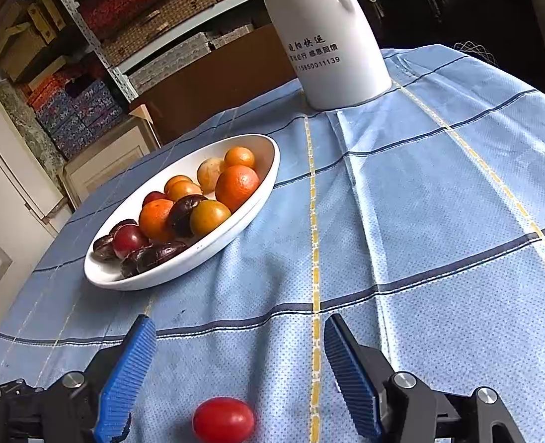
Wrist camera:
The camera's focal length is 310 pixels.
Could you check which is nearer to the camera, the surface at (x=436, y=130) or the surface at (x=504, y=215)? In the depth comparison of the surface at (x=436, y=130) and the surface at (x=504, y=215), the closer one is the surface at (x=504, y=215).
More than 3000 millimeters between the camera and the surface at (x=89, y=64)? No
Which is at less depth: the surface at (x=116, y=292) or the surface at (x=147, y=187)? Weighing the surface at (x=116, y=292) against the surface at (x=147, y=187) for camera distance, the nearer is the surface at (x=116, y=292).
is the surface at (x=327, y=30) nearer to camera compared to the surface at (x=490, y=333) No
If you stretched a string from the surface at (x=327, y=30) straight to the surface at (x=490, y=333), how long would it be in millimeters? distance from the surface at (x=327, y=30) to the surface at (x=490, y=333) is roughly 385 millimeters
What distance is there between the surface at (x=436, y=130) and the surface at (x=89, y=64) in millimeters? distance from the surface at (x=436, y=130) to the surface at (x=89, y=64) is roughly 1702 millimeters
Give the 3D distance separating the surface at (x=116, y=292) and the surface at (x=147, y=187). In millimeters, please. The surface at (x=147, y=187) lies at a distance from the surface at (x=116, y=292) of about 179 millimeters.
